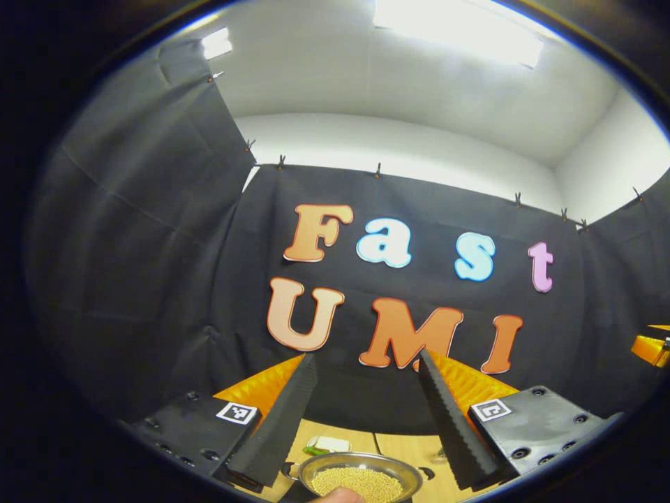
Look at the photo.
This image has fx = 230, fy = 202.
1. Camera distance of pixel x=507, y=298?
Approx. 66.9 cm
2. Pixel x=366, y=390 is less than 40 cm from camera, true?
No
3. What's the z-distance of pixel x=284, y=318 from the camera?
Approx. 80.9 cm
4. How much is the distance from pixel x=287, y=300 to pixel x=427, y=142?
Approx. 239.4 cm
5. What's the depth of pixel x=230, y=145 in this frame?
Approx. 94.6 cm
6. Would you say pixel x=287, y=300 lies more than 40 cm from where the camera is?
Yes
